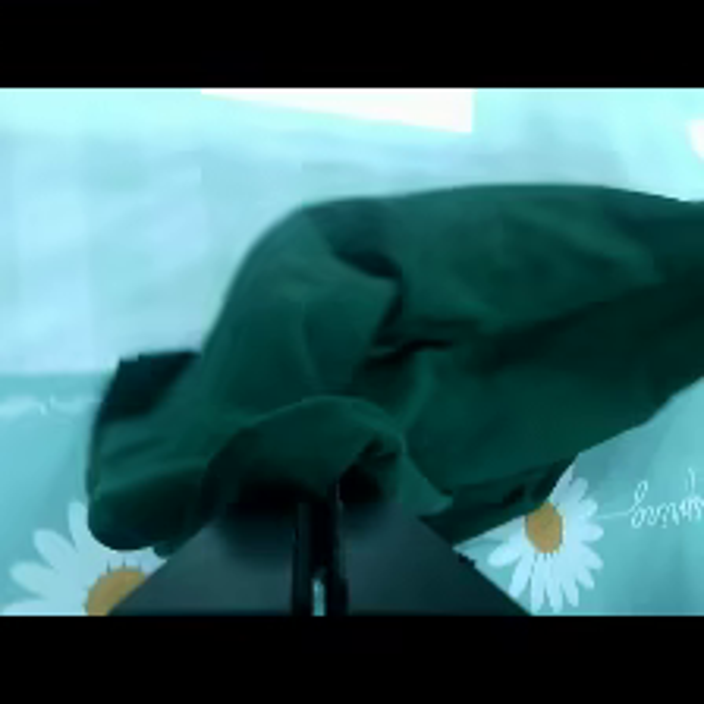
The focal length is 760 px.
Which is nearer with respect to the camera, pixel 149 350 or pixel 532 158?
pixel 149 350

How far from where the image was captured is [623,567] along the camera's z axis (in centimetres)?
58.8

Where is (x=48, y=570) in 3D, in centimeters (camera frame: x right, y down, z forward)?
(-14.2, 10.5, 38.5)

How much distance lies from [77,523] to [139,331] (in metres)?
0.12

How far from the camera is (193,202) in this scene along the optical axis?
48.9cm

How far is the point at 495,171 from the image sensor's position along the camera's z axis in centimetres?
63.5

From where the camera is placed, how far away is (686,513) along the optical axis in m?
0.64

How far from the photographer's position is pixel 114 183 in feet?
1.53

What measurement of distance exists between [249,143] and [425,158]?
0.15 m

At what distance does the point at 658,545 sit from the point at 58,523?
46.9 centimetres

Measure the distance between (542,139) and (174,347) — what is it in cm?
40.9

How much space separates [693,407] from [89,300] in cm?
53.1

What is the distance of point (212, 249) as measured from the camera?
0.49 meters

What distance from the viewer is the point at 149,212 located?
1.549 feet

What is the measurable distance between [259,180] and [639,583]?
1.390 feet

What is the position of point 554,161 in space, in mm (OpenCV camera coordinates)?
(203, -182, 677)

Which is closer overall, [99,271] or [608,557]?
[99,271]

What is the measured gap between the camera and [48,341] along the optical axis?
41.9 cm

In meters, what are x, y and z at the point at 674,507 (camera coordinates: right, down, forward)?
(0.290, 0.121, 0.633)

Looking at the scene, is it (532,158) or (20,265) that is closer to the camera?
(20,265)

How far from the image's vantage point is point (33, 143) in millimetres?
450
